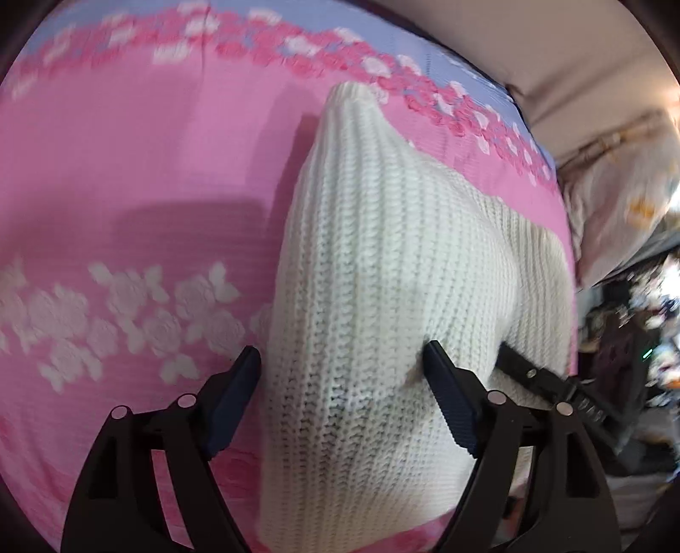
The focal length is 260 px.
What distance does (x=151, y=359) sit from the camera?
0.107 meters

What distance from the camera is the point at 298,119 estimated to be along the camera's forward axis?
171 mm

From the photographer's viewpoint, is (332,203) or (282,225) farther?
(282,225)

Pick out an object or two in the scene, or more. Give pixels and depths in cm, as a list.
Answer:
- pink bedspread [128, 179]: 10.9 cm

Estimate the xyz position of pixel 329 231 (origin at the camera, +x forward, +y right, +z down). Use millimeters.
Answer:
(107, -4, -19)

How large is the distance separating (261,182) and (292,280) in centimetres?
8.0

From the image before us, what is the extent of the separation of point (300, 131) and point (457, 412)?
194 mm

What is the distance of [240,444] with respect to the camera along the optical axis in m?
0.121

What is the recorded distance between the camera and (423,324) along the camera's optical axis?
0.109 metres

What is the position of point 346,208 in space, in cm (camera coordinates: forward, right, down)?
(10.8, 0.3, -2.9)

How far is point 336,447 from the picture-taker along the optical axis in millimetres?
92

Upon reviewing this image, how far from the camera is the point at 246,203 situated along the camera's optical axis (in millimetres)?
145

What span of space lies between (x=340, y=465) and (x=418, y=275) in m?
0.090

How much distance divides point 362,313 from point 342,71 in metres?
0.243

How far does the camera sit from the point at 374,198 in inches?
4.24

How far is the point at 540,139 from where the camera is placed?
0.438 m

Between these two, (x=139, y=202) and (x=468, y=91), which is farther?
(x=468, y=91)
